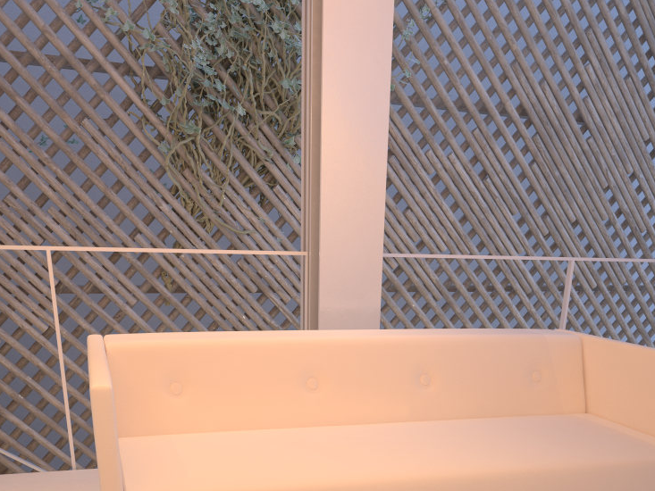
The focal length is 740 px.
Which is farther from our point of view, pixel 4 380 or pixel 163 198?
pixel 163 198

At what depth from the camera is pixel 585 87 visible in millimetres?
3990

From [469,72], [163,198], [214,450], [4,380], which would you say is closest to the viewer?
[214,450]

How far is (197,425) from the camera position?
4.11 feet

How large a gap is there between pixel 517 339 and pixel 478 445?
0.38 meters

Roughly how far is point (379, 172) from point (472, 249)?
6.78 feet

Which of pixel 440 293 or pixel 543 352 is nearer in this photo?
pixel 543 352

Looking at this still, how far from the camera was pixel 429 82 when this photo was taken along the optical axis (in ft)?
12.2

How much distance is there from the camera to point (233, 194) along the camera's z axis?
329 centimetres

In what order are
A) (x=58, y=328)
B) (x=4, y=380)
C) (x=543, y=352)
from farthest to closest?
(x=4, y=380)
(x=58, y=328)
(x=543, y=352)

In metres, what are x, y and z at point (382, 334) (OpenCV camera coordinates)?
(0.10, 0.16, 1.43)

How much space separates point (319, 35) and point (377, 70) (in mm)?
147

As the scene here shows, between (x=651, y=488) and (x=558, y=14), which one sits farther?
(x=558, y=14)

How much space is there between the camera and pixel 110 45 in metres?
3.17

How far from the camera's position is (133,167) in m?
3.20

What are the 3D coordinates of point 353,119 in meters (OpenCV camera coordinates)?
(0.06, -0.24, 1.76)

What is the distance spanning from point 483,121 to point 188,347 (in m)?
2.72

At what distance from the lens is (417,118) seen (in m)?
3.62

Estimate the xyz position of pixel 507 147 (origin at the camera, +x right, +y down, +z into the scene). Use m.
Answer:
(0.84, -0.42, 3.88)

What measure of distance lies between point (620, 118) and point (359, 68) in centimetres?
269

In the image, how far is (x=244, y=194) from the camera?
331 cm

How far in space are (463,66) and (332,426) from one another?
2.69 metres

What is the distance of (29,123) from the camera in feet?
14.4
